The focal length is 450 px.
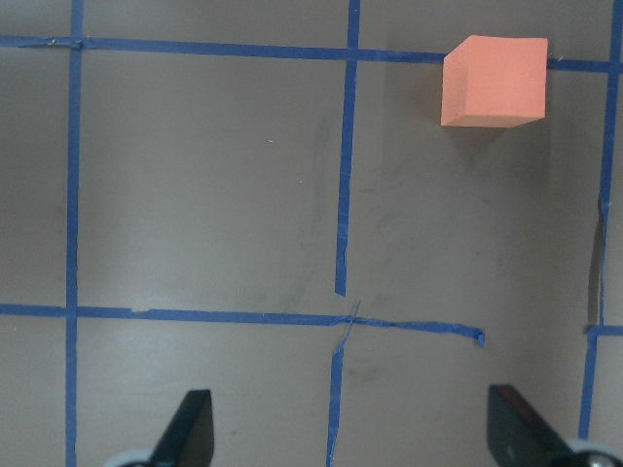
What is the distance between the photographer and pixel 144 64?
1.299 ft

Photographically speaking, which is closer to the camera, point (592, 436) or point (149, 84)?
point (149, 84)

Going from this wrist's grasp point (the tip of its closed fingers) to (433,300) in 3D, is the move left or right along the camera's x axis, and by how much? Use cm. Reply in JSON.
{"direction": "right", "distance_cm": 9.7}

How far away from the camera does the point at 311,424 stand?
0.43m

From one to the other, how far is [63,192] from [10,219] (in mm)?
55

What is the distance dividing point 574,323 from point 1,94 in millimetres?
561

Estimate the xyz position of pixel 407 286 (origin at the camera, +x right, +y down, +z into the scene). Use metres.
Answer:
(0.083, 0.052, 0.417)

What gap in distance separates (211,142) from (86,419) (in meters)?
0.29

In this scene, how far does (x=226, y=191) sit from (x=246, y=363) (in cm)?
16.1

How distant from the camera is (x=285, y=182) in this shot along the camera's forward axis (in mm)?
407

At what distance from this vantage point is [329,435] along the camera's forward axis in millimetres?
427

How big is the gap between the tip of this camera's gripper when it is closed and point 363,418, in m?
0.29

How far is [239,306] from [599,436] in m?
0.37

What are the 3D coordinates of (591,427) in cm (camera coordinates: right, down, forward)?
(26.4, 19.0, 43.0)

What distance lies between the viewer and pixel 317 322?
1.372 ft

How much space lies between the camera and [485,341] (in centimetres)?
42.2

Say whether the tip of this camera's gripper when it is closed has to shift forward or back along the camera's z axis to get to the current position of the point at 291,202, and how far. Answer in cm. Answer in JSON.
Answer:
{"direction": "forward", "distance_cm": 24.9}

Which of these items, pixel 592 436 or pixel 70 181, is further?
pixel 592 436

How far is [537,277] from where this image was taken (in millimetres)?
418

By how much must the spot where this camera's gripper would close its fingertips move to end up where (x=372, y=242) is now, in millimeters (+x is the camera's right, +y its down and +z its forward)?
(40, -49, 254)

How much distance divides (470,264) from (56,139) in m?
0.39

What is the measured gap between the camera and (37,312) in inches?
16.25

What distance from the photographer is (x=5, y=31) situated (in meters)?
0.39

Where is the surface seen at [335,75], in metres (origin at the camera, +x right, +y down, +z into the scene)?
(0.016, -0.138, 0.400)
